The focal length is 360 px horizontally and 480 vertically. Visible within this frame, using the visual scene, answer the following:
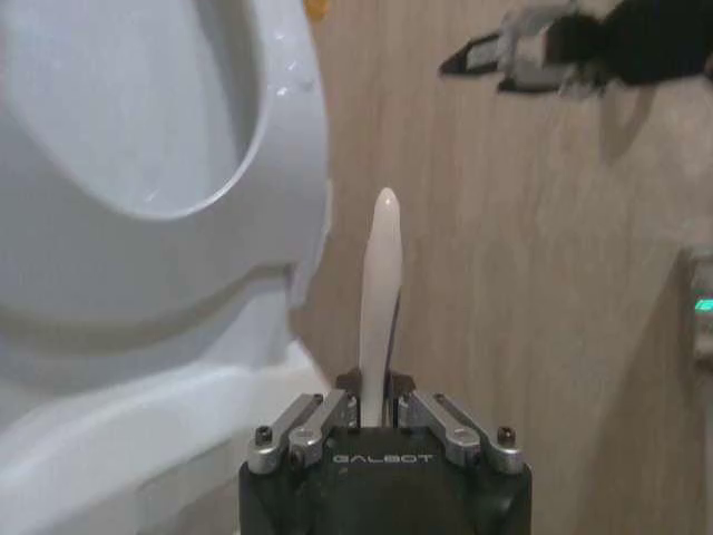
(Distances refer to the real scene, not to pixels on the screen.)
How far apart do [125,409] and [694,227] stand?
2.165ft

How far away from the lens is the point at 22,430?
0.787 feet

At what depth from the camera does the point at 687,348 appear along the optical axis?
468 millimetres

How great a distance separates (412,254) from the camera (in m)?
0.70

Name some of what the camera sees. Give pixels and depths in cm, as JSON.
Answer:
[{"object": "toilet brush", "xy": [380, 291], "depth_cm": 17.9}]

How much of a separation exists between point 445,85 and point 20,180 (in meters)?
0.62

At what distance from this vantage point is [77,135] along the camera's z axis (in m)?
0.29

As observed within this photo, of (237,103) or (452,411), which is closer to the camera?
(452,411)

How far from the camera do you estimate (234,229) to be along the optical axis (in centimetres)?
32.9

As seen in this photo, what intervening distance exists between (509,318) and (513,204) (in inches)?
5.58

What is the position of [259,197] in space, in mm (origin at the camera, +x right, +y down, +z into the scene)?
(-95, -52, 340)

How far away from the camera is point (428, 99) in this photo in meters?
0.68

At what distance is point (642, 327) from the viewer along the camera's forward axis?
0.50 meters

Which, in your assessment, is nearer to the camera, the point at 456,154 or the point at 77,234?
the point at 77,234

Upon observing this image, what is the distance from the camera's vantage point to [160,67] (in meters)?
0.35

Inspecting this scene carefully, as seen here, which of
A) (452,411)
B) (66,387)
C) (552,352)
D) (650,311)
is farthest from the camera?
(552,352)

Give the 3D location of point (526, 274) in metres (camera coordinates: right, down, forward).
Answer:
(0.272, 0.004, 0.585)

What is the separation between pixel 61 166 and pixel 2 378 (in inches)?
4.50
